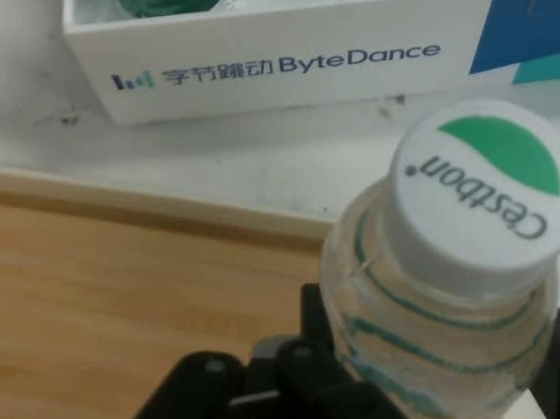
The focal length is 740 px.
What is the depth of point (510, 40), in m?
0.339
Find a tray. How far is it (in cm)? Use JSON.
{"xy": [57, 293], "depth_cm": 34.0}
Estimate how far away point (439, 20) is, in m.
0.322
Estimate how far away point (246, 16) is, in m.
0.310
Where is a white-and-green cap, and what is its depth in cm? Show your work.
Pixel: (482, 195)
Endpoints: (439, 288), (523, 110)
Apparent span = √((523 - 439)² + (288 - 110)²) = 197 px
True span ≈ 3.5 cm
Depth = focal length · true span / apparent span = 740 · 3.5 / 197 = 13.1 cm
